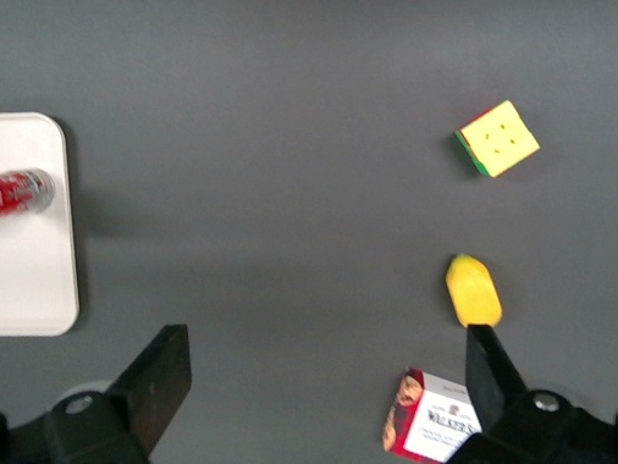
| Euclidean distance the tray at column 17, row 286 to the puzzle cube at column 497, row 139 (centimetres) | 58.4 |
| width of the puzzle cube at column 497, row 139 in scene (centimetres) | 6.0 |
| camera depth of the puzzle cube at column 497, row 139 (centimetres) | 46.3 |
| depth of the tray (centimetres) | 56.5 |
